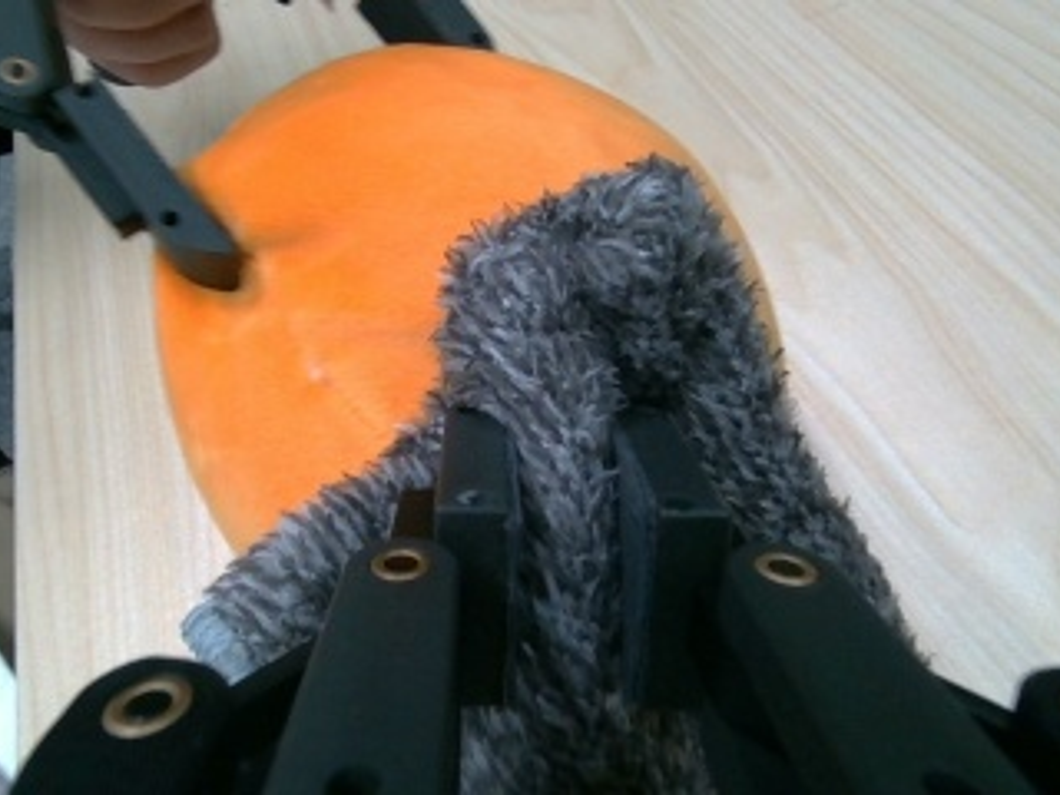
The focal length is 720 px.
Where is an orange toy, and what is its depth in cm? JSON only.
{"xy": [425, 137], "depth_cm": 12.1}
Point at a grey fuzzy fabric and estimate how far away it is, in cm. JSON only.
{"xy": [601, 322], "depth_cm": 8.3}
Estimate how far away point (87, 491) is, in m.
0.214
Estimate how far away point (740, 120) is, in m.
0.253
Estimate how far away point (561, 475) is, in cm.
8.2
